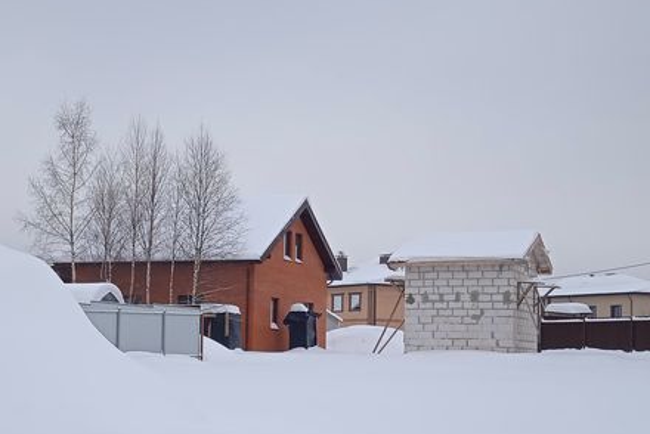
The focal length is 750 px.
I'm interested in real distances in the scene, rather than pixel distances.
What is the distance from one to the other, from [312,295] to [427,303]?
9619 millimetres

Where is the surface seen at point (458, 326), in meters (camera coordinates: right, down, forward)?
(3.74, 3.13, 21.74)

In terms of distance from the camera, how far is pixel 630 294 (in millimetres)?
51421

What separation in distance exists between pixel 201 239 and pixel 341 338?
7753 millimetres

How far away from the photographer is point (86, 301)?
16.4 meters

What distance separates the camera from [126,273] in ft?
94.8

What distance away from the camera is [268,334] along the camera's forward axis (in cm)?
2744

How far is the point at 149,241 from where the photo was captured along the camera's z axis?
27732 millimetres

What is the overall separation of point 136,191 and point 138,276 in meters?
3.36

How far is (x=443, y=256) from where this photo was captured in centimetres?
2196

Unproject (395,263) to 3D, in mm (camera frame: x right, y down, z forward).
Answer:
(2012, 1372, 22446)

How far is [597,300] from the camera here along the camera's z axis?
52.4 meters

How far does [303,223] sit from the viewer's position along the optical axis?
102 ft

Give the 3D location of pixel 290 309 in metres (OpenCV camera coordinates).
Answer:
(-1.35, 3.51, 28.68)

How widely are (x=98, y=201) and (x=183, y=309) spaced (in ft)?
40.1

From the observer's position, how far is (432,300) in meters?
22.2
